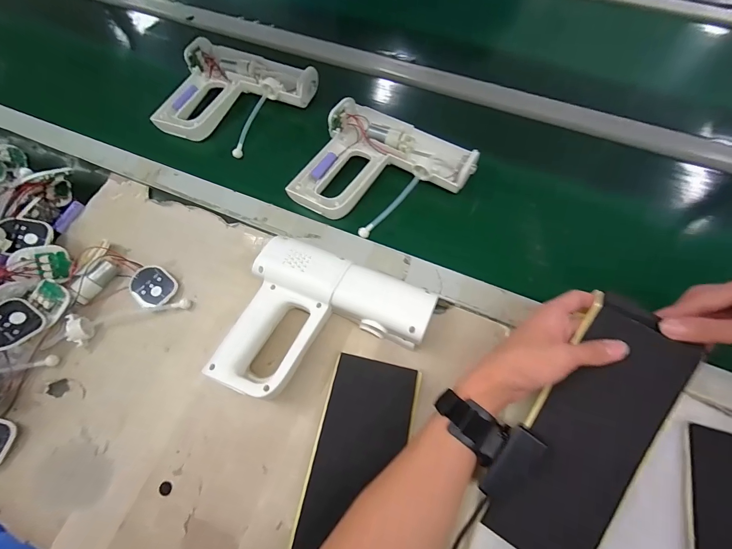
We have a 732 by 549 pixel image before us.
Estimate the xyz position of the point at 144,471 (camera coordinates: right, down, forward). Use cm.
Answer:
(-23.5, 20.9, 37.3)

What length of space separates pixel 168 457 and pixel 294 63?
67.7 centimetres

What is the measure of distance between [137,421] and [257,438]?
13.6cm

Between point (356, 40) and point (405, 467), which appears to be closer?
point (405, 467)

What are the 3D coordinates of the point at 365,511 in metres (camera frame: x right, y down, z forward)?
(0.000, 0.204, 0.302)

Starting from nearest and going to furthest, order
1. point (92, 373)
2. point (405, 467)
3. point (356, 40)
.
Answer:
point (405, 467), point (92, 373), point (356, 40)

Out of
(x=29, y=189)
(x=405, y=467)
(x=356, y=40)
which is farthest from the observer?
(x=356, y=40)

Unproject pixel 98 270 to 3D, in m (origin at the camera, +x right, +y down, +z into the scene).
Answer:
(-0.346, -0.005, 0.454)

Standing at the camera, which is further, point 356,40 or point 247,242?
point 356,40

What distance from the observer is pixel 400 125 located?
510 mm

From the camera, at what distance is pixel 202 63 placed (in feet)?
1.948

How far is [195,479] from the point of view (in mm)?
370

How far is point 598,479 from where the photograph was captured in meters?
0.333

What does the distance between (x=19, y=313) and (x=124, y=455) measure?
0.203 m

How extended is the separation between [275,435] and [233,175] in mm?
377

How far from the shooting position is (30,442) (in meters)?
0.394

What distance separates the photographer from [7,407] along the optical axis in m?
0.407

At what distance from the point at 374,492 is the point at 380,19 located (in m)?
1.171

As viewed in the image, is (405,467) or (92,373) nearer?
(405,467)

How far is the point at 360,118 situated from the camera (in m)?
0.521

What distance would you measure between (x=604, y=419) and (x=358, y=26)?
3.763 feet

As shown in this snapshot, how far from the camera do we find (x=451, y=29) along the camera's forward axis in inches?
39.14

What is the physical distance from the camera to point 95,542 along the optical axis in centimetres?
34.8
